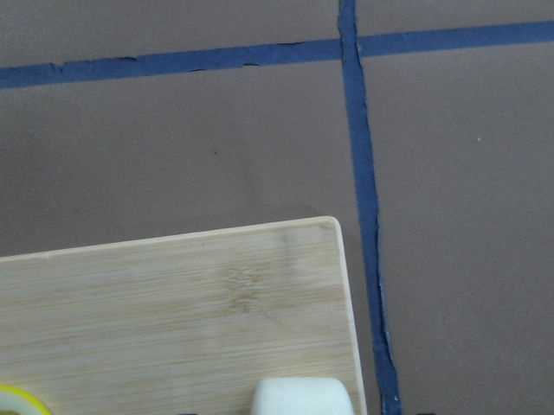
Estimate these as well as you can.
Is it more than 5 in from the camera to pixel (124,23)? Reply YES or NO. YES
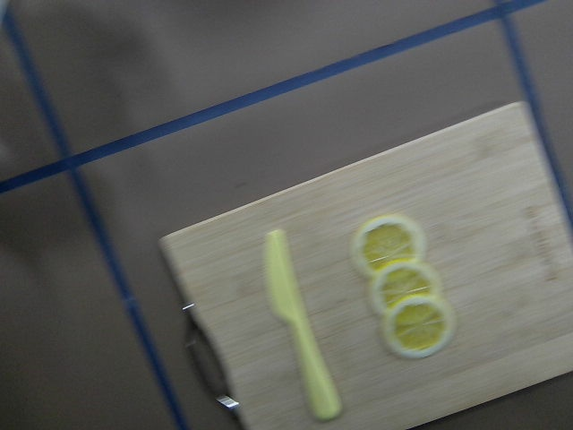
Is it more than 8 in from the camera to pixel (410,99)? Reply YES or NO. YES
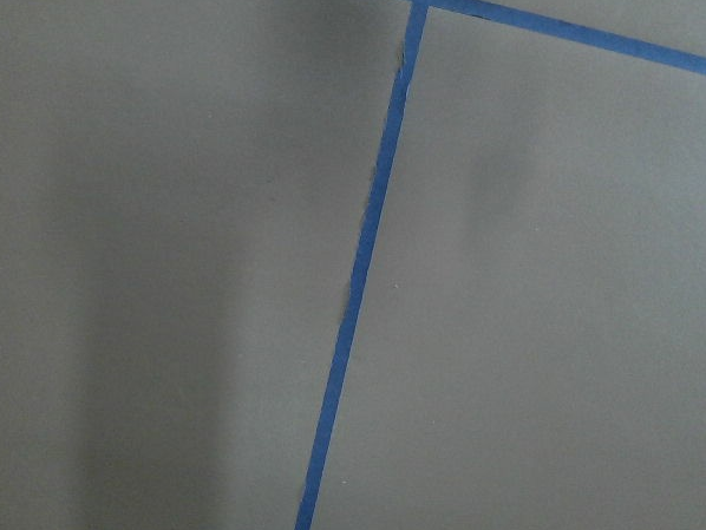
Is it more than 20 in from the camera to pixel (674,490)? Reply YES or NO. NO
